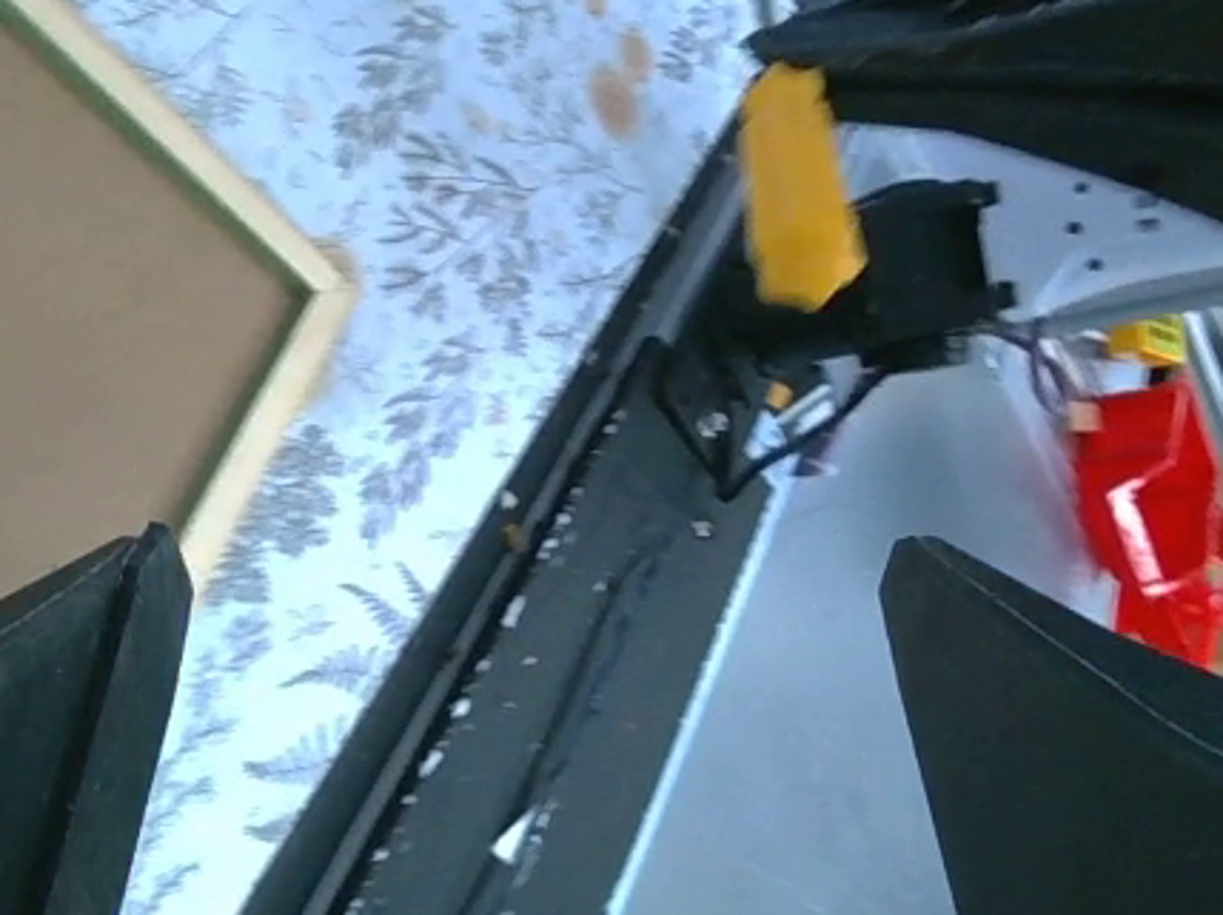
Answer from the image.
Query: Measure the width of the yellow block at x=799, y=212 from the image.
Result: About 17 millimetres.
